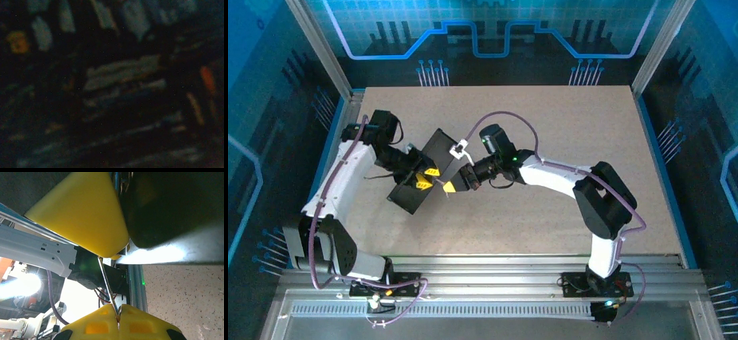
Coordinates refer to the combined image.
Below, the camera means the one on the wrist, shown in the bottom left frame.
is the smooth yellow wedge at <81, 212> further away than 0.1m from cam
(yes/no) No.
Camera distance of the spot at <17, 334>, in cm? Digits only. 87
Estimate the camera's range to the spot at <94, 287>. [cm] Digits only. 37
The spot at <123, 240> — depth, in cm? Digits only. 7
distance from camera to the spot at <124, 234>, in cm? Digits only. 6
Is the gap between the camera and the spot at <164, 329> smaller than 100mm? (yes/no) Yes.
